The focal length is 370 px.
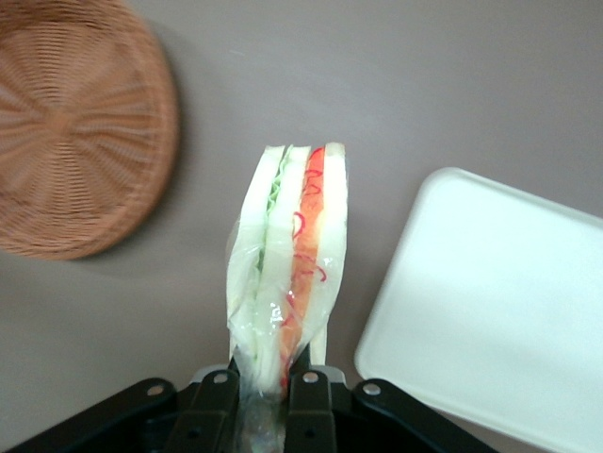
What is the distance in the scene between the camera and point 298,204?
0.185 metres

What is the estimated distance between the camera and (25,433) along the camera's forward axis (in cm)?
48.6

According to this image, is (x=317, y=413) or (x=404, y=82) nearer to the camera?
(x=317, y=413)

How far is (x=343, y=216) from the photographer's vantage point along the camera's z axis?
0.180 meters

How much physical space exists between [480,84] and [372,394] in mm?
380

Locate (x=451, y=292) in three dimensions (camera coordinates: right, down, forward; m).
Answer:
(0.168, 0.069, 0.413)

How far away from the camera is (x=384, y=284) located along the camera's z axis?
1.373 ft

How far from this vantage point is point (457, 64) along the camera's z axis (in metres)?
0.381

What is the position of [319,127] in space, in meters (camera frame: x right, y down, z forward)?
(0.017, -0.114, 0.401)

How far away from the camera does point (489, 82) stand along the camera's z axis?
0.381 m

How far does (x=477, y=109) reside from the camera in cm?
38.6

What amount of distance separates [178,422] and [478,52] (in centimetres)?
42.7

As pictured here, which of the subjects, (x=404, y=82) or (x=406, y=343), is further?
(x=406, y=343)

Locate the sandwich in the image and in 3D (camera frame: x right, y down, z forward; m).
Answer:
(287, 260), at (-0.007, 0.013, 0.165)

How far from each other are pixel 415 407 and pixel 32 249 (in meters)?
0.436

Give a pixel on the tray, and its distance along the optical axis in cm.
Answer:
(498, 311), 41.3 cm

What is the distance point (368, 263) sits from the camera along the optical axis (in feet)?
1.375

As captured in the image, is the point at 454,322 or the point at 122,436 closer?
the point at 122,436

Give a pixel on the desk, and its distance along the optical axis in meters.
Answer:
(376, 86), 0.391 meters

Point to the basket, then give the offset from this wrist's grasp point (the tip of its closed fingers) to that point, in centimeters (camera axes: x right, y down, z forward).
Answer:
(79,133), offset (-23.9, -16.2, 24.3)

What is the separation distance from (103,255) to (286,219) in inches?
13.94
